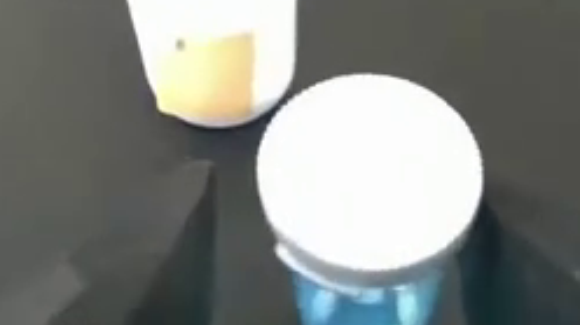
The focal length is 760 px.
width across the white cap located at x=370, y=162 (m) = 0.028
